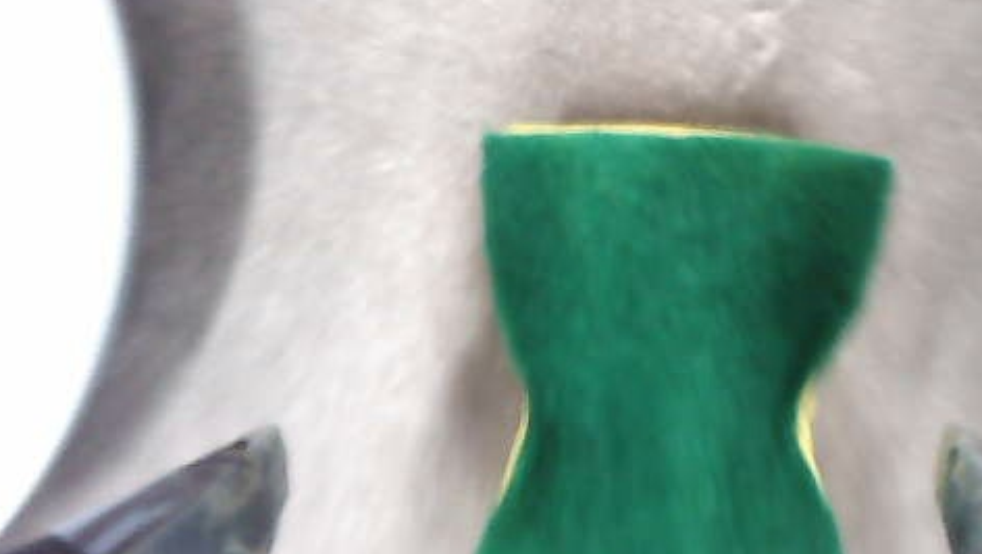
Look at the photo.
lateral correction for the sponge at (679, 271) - right: 1.0 cm
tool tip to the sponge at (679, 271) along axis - 2.1 cm
